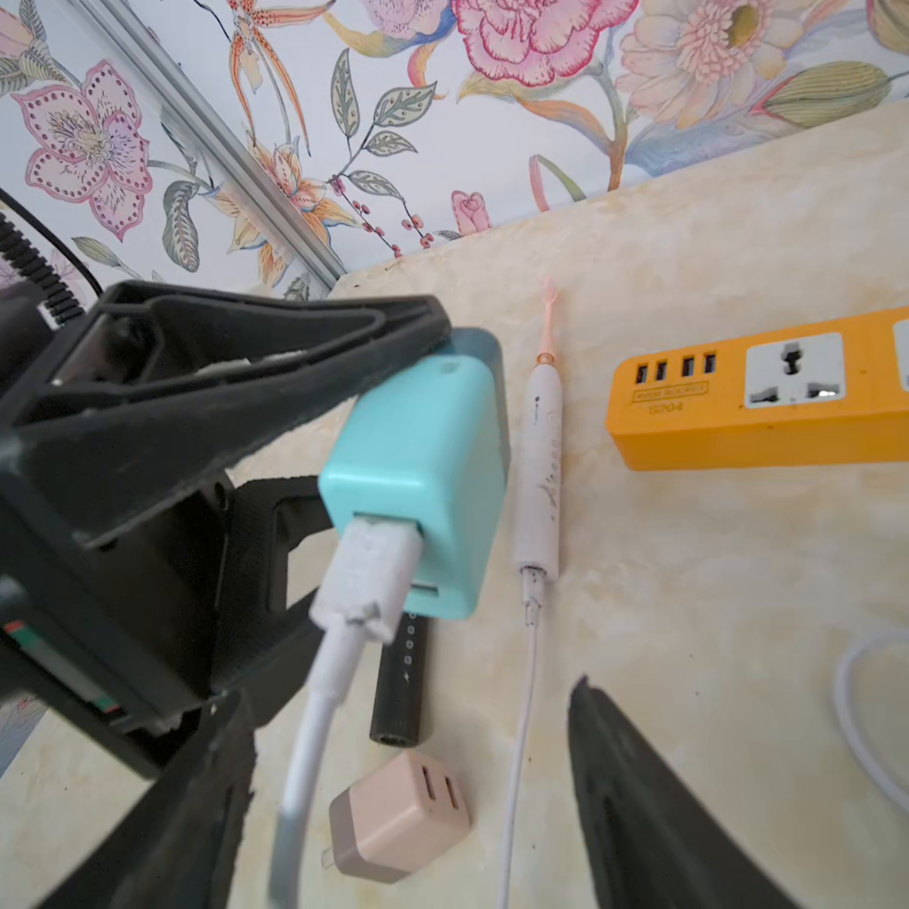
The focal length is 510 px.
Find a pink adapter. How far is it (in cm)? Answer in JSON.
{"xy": [395, 815], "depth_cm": 19.7}
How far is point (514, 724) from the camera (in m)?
0.230
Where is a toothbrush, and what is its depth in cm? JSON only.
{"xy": [539, 440], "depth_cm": 29.7}
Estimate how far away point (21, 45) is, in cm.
53.8
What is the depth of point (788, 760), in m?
0.170
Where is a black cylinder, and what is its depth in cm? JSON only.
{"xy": [401, 684], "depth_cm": 25.4}
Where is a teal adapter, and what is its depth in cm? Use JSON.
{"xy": [417, 440], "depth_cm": 8.7}
